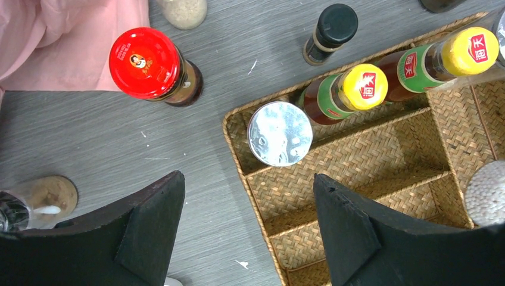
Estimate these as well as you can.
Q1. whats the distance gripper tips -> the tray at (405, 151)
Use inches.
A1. 12.6 in.

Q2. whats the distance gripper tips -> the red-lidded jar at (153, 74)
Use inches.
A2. 5.9 in.

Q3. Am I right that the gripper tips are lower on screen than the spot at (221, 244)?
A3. No.

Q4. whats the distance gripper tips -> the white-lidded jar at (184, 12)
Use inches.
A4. 11.2 in.

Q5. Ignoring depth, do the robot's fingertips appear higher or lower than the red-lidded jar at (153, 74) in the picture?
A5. Lower.

